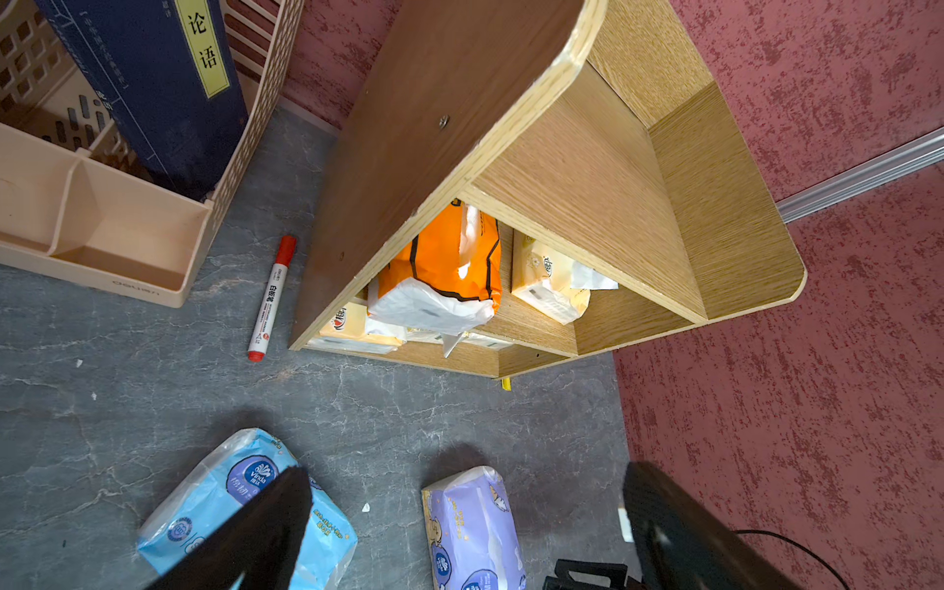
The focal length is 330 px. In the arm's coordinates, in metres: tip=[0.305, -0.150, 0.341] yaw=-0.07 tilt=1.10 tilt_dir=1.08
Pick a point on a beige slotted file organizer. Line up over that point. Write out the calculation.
Beige slotted file organizer: pixel (93, 228)
Spot straight below the gripper: (257, 478)
Error right in the picture ≈ -0.183 m
Error up in the picture ≈ 0.191 m
Picture right, in the arm's axes = (cos(yaw), sin(yaw)) = (cos(-0.07), sin(-0.07)) = (0.998, -0.070)
Picture up, in the arm's axes = (-sin(yaw), cos(yaw)) = (0.070, 0.998)
Move = error right × picture right + error up × picture up = -0.183 × (0.998, -0.070) + 0.191 × (0.070, 0.998) = (-0.169, 0.203) m
Goal = tip + move = (0.305, -0.150) + (-0.169, 0.203) = (0.136, 0.053) m
Length of the move = √((-0.169)² + 0.203²) = 0.264 m
Lined up already (within 0.02 m)? 0.264 ≥ 0.02, so no
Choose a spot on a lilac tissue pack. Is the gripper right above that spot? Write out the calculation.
Lilac tissue pack: pixel (467, 511)
Spot straight below the gripper: (257, 478)
Error right in the picture ≈ 0.214 m
Error up in the picture ≈ -0.032 m
Picture right, in the arm's axes = (cos(yaw), sin(yaw)) = (cos(-0.07), sin(-0.07)) = (0.998, -0.070)
Picture up, in the arm's axes = (-sin(yaw), cos(yaw)) = (0.070, 0.998)
Move = error right × picture right + error up × picture up = 0.214 × (0.998, -0.070) + (-0.032) × (0.070, 0.998) = (0.211, -0.047) m
Goal = tip + move = (0.305, -0.150) + (0.211, -0.047) = (0.516, -0.197) m
Length of the move = √(0.211² + (-0.047)²) = 0.216 m
Lined up (within 0.02 m)? 0.216 ≥ 0.02, so no
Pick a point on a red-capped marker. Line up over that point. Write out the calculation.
Red-capped marker: pixel (286, 249)
Spot straight below the gripper: (257, 478)
Error right in the picture ≈ -0.030 m (measured parallel to the ground, though from here the point appears right of the landing spot)
Error up in the picture ≈ 0.230 m
Picture right, in the arm's axes = (cos(yaw), sin(yaw)) = (cos(-0.07), sin(-0.07)) = (0.998, -0.070)
Picture up, in the arm's axes = (-sin(yaw), cos(yaw)) = (0.070, 0.998)
Move = error right × picture right + error up × picture up = -0.030 × (0.998, -0.070) + 0.230 × (0.070, 0.998) = (-0.014, 0.232) m
Goal = tip + move = (0.305, -0.150) + (-0.014, 0.232) = (0.291, 0.082) m
Length of the move = √((-0.014)² + 0.232²) = 0.232 m
Lined up already (within 0.02 m)? 0.232 ≥ 0.02, so no
